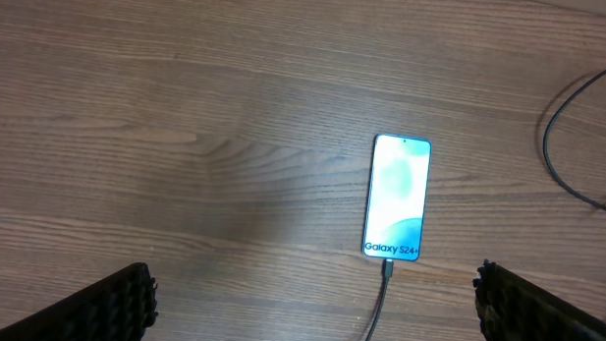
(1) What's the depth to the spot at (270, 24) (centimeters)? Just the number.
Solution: 40.8
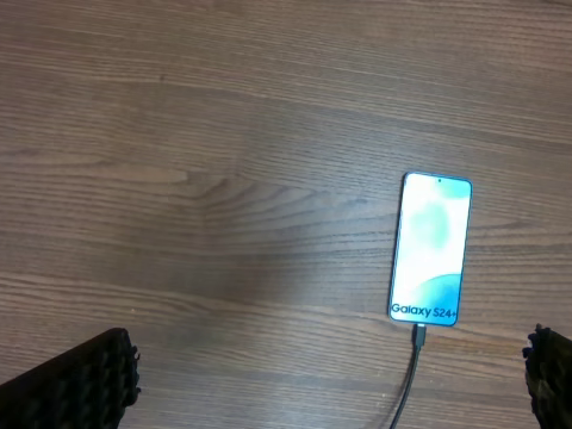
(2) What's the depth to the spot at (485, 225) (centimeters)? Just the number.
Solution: 40.7
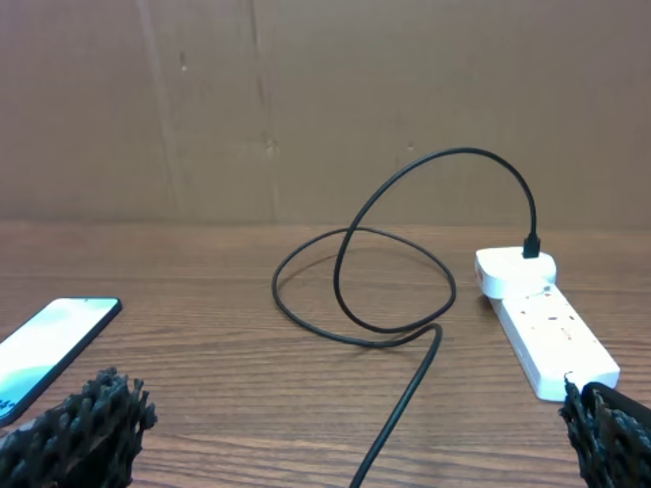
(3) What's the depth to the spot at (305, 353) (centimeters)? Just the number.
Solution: 39.0
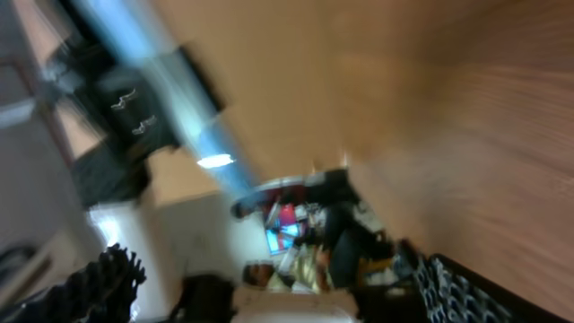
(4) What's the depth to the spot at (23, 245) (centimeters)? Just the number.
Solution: 196.8
